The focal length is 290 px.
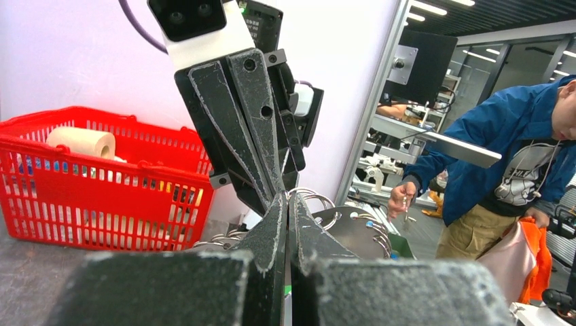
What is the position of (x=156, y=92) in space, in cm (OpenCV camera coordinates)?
(-38.3, -20.0, 82.1)

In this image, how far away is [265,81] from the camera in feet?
0.632

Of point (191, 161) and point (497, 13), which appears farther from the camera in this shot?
point (497, 13)

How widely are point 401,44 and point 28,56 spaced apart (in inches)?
42.26

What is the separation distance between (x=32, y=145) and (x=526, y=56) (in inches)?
228.26

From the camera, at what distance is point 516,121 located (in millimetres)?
1019

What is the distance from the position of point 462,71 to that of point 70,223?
235.89 inches

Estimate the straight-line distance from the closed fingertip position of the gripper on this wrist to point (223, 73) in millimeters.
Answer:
97

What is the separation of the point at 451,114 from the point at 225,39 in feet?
19.334

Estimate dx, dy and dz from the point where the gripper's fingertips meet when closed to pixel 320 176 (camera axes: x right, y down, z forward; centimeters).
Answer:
(8.8, 2.1, 77.7)

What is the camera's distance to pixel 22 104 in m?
0.811

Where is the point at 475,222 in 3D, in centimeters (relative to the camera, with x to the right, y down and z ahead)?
(74.2, 23.9, 118.4)

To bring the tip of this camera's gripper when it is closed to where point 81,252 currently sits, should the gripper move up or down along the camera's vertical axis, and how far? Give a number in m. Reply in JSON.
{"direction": "down", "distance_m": 0.174}

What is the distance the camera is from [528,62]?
435.8 centimetres

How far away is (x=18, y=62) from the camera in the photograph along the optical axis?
777 millimetres

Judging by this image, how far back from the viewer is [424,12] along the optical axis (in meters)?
4.798

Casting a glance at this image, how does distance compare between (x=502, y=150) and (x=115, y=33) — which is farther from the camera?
(x=502, y=150)

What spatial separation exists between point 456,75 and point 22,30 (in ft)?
19.398

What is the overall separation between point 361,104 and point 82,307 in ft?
2.882

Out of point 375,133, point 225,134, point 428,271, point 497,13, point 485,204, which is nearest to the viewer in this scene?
point 428,271

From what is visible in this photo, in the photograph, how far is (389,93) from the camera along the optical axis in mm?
1001

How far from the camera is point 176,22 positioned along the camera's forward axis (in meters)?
0.184

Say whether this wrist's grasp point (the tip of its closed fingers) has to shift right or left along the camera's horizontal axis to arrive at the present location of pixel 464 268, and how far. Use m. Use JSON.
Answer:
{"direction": "right", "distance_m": 0.021}

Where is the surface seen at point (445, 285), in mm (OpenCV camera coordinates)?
(17, 13, 31)

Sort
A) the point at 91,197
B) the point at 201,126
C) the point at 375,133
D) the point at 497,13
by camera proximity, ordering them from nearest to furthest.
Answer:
the point at 201,126 < the point at 91,197 < the point at 375,133 < the point at 497,13

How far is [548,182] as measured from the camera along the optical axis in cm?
104.0

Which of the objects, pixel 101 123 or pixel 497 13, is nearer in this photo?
pixel 101 123
